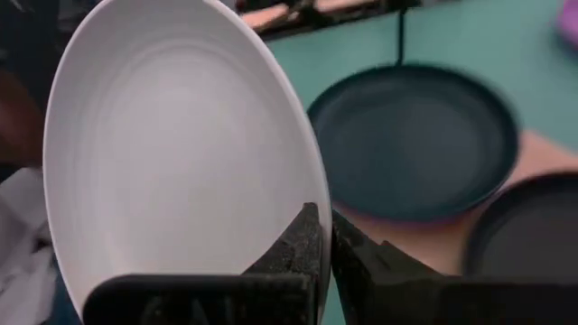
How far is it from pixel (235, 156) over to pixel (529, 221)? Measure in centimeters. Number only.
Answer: 20.8
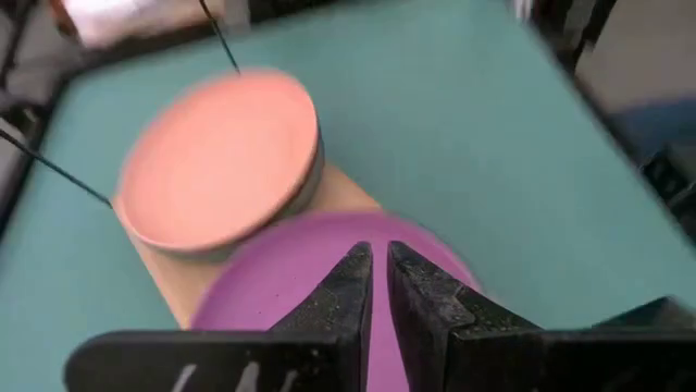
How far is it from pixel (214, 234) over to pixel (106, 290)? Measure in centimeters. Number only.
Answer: 19.7
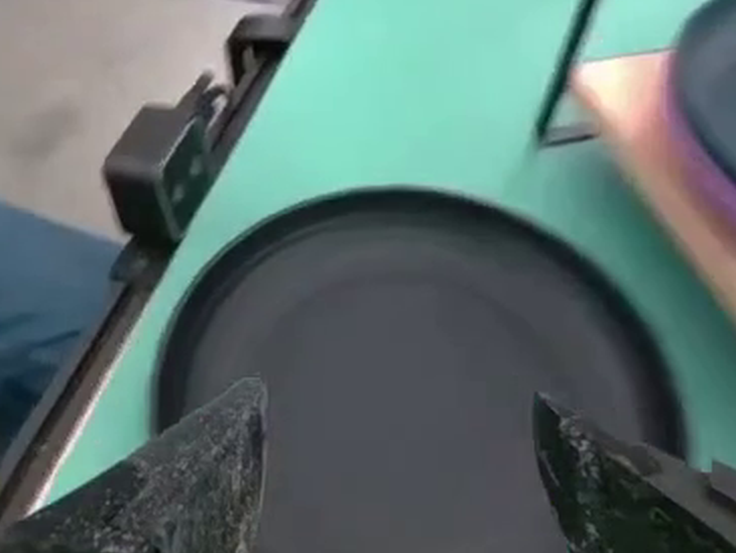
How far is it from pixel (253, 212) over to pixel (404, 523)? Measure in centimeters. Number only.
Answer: 15.7
